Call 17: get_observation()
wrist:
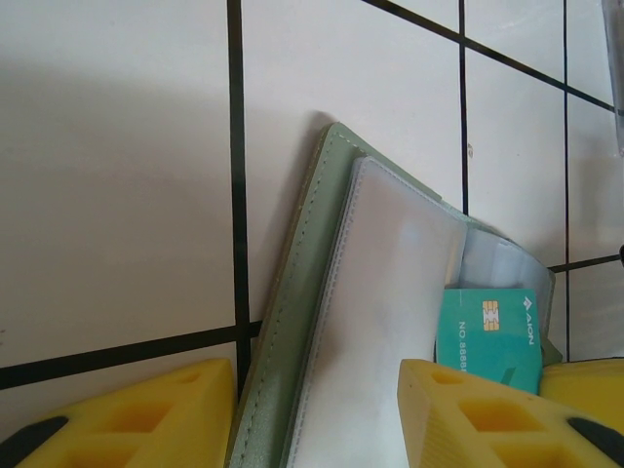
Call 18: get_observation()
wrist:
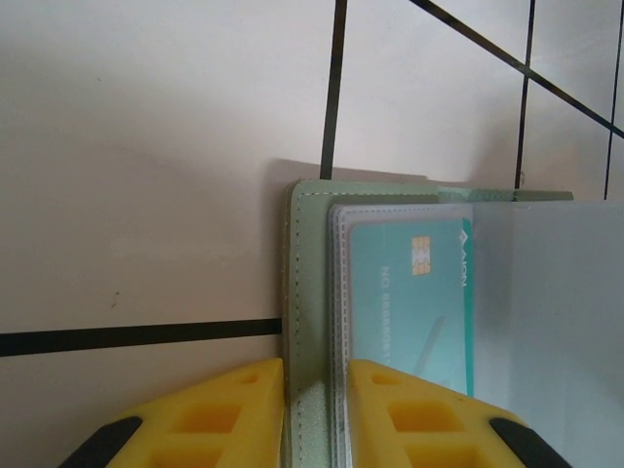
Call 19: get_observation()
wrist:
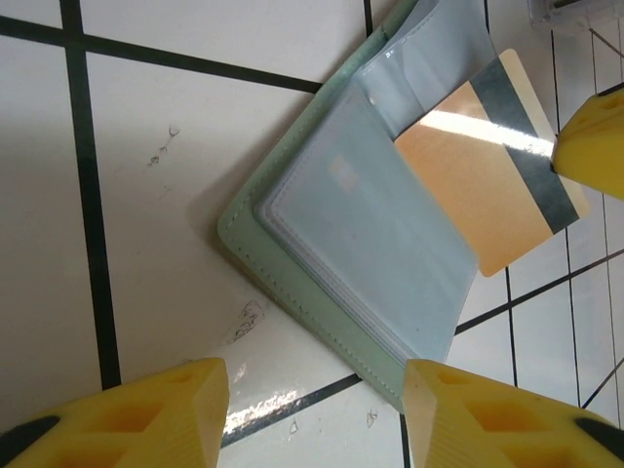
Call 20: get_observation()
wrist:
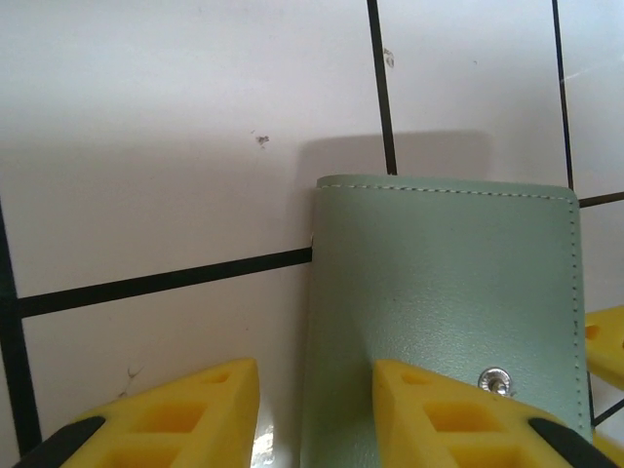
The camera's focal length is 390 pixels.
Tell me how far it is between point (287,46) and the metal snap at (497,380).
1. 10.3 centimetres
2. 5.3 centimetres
1

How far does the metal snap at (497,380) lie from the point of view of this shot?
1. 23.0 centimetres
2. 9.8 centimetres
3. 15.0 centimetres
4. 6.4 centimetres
2

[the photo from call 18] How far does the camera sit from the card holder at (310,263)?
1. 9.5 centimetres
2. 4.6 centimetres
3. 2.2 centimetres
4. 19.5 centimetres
1

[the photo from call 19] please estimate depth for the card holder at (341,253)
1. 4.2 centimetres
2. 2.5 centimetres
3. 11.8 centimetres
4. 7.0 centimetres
3

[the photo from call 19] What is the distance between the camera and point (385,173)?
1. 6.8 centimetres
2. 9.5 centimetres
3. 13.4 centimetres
3

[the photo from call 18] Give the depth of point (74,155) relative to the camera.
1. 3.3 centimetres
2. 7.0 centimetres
2

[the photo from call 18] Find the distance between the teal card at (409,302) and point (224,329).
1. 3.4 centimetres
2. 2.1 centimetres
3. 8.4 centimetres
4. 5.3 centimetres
4

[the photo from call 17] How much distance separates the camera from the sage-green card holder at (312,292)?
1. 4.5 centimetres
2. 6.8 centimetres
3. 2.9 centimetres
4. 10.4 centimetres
4

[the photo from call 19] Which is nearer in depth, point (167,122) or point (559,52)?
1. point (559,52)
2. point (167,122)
2

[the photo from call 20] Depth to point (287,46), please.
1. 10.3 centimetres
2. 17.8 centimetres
1

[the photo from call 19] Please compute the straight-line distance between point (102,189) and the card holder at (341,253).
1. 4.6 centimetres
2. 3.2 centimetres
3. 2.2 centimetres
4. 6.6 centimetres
4

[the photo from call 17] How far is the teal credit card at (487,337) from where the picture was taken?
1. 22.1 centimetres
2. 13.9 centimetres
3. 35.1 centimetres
2

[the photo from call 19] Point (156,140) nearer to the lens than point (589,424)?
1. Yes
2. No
2

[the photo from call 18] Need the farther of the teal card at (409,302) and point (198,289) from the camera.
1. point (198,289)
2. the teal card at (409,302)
2

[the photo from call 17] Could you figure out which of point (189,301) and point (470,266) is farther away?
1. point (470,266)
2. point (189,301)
1

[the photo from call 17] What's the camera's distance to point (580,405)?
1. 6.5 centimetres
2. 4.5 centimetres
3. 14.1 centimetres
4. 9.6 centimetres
3

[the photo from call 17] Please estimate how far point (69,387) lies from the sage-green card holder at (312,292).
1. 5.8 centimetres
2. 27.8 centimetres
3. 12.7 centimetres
1

